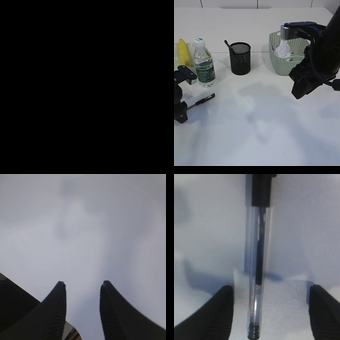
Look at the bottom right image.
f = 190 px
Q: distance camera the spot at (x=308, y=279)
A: 4.7 in
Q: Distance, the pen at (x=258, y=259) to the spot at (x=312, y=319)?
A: 1.8 in
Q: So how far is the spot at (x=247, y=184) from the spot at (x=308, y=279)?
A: 2.6 in
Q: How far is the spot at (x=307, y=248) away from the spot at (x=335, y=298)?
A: 1.5 in
